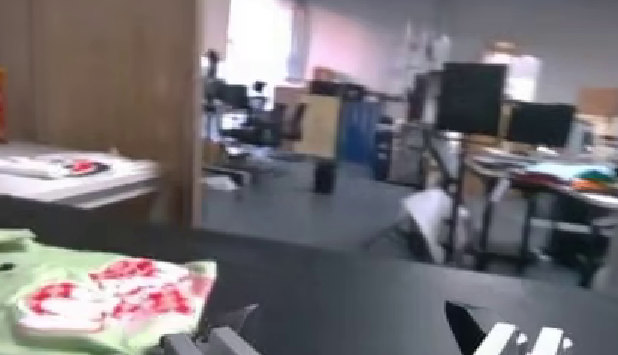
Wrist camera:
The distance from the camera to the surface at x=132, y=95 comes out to 162 cm.
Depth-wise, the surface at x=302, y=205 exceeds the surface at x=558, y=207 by 93 cm.
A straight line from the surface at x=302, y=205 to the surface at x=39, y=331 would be 436 cm long.
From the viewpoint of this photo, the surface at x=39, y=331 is 33 cm away.
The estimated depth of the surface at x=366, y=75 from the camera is 728 cm.
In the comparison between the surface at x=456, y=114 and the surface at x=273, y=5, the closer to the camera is the surface at x=456, y=114.
